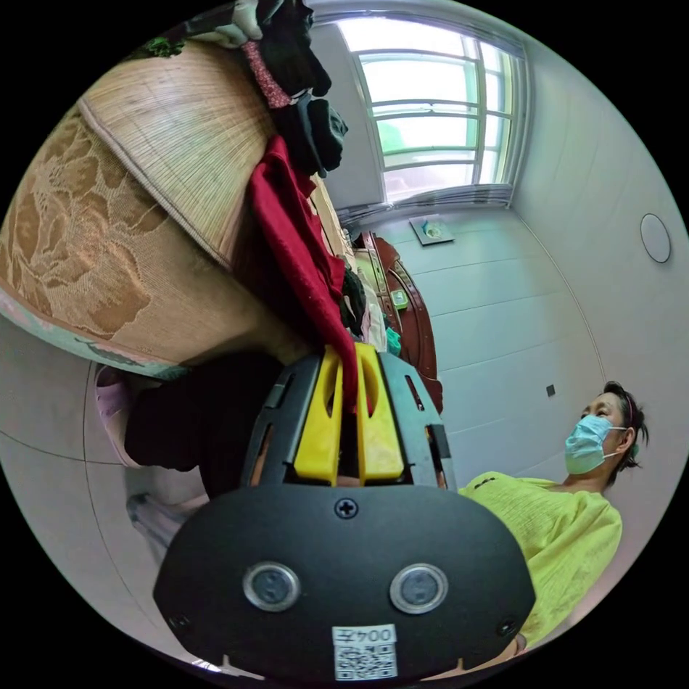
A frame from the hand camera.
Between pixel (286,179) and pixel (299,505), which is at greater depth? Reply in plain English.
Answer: Pixel (286,179) is further.
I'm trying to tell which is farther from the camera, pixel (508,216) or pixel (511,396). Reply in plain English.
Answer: The more distant is pixel (508,216).
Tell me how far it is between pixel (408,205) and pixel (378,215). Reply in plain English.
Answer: roughly 1.9 ft
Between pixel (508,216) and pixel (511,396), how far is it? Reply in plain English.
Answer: Close to 11.3 ft.
